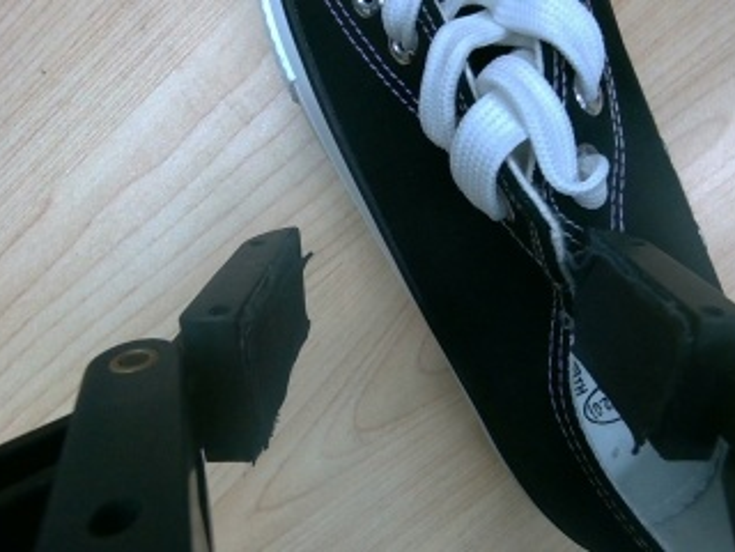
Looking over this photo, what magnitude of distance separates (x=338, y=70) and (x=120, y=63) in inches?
3.37

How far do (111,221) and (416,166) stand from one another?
0.110 m

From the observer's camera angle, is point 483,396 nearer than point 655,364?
No

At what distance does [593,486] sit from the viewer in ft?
0.444

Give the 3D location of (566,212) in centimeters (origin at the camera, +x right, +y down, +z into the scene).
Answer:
(4.4, -1.4, 10.8)

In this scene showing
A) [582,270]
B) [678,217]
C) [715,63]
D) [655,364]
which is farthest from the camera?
[715,63]

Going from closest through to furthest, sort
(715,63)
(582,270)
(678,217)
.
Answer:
(582,270)
(678,217)
(715,63)

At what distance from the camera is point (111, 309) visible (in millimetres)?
179

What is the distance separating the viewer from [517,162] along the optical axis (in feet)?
0.339

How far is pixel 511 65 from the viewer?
9.6cm

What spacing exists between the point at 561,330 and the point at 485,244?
1.23 inches

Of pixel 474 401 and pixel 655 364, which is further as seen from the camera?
pixel 474 401

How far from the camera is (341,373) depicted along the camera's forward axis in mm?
170

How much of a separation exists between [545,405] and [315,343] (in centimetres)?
7.7

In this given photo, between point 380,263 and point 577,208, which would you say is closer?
point 577,208

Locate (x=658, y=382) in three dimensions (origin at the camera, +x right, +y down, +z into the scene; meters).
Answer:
(0.046, 0.017, 0.075)

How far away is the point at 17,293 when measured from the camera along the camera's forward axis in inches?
7.23

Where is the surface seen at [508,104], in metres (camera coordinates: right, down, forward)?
(0.028, -0.034, 0.097)

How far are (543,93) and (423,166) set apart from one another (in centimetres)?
4.7

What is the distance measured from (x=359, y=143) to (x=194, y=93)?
0.068 meters

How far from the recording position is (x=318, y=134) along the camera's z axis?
0.165 meters

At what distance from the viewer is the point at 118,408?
6.6 cm

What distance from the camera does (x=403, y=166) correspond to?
0.139 m
